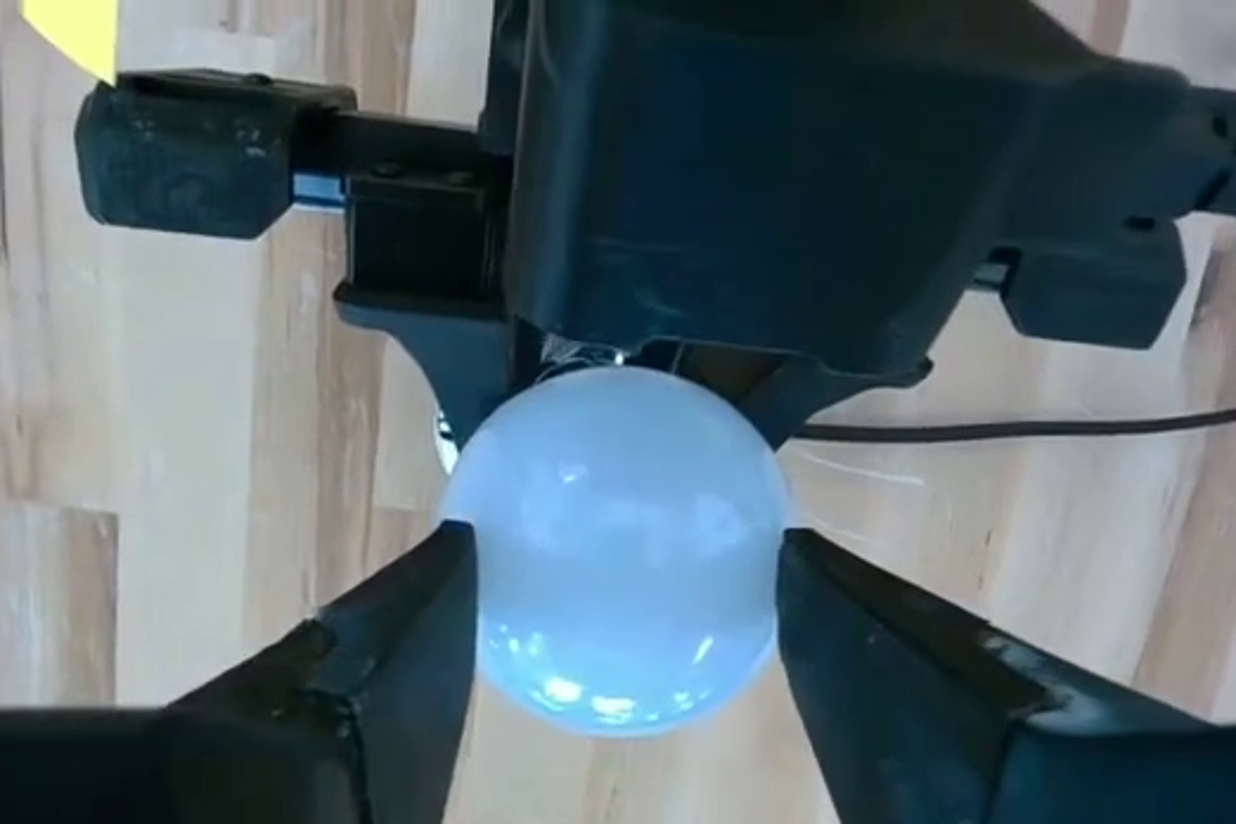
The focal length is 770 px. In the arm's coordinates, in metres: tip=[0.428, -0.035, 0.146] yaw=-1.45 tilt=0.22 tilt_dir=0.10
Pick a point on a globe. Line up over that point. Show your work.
Globe: at (604, 569)
Spot straight below the gripper: (630, 558)
Error right in the image ≈ -0.003 m
Error up in the image ≈ -0.001 m
Image right, in the arm's axes = (cos(yaw), sin(yaw)) = (cos(-1.45), sin(-1.45)) = (0.121, -0.993)
Image up, in the arm's axes = (-sin(yaw), cos(yaw)) = (0.993, 0.121)
Move = error right * image right + error up * image up = -0.003 * (0.121, -0.993) + (-0.001) * (0.993, 0.121) = (-0.001, 0.003) m
Goal = tip + move = (0.428, -0.035) + (-0.001, 0.003) = (0.427, -0.032) m
Length of the move = sqrt((-0.001)^2 + 0.003^2) = 0.003 m
Lined up before moving (within 0.02 m)? 0.003 < 0.02, so yes
